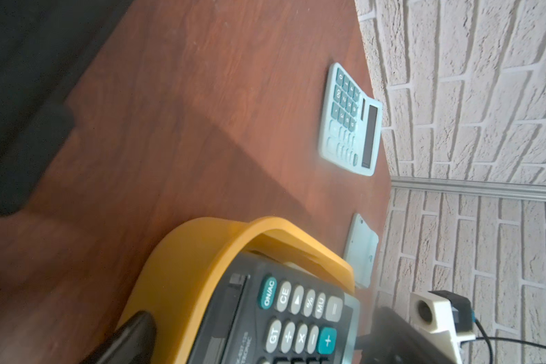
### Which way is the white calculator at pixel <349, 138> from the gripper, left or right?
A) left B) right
B

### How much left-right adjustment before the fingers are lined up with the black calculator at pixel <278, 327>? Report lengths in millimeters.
Right by 8 mm.

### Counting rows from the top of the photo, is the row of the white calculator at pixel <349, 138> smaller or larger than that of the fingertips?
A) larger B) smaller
B

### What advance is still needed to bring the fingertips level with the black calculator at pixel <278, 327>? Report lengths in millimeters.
23 mm.

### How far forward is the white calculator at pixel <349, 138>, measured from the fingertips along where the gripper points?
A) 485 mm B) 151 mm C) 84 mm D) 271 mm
D

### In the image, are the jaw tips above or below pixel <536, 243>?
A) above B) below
B

